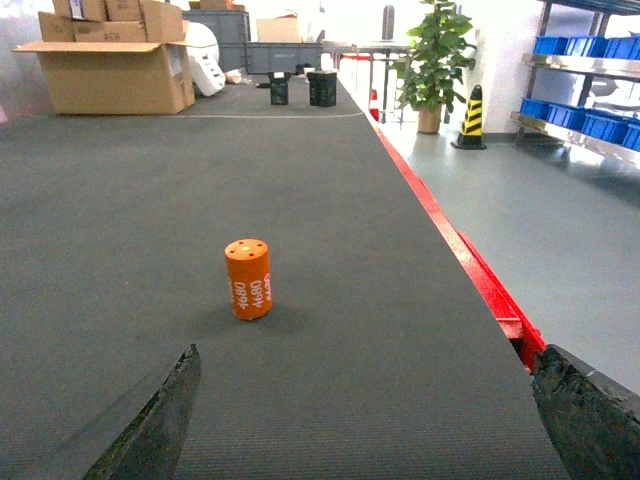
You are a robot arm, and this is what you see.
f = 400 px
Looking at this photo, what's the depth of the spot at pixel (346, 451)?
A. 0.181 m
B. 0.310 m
B
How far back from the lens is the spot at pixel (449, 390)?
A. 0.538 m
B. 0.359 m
B
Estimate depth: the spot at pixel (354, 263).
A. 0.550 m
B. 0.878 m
A
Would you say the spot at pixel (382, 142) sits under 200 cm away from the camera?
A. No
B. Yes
B
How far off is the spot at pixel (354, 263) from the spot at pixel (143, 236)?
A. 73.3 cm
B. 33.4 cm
B
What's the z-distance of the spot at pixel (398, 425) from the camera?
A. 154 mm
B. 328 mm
B
